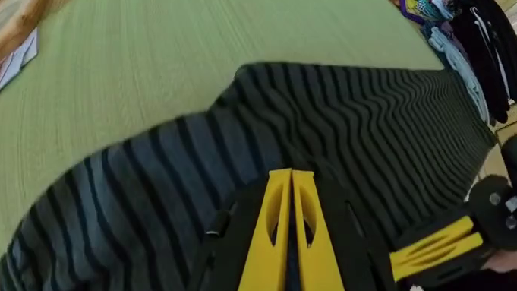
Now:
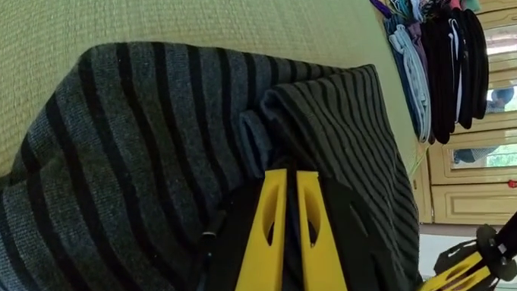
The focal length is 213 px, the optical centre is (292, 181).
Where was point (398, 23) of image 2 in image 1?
[432, 27]
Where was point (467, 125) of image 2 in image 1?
out of view
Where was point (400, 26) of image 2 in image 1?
[434, 29]
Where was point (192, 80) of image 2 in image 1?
[307, 83]
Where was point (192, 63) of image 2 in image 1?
[305, 75]
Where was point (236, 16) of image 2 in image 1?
[315, 50]
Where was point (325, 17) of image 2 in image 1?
[372, 39]
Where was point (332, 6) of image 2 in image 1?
[374, 29]
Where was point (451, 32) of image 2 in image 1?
[476, 19]
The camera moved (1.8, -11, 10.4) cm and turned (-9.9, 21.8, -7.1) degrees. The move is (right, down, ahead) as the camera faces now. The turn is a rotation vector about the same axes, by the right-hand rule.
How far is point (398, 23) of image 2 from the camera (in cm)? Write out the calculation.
In image 1: (432, 27)
Lens distortion: too large to triangulate
Depth ≈ 57.4 cm
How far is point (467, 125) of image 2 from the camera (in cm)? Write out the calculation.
In image 1: out of view, so can't triangulate
Depth ≈ 61.3 cm
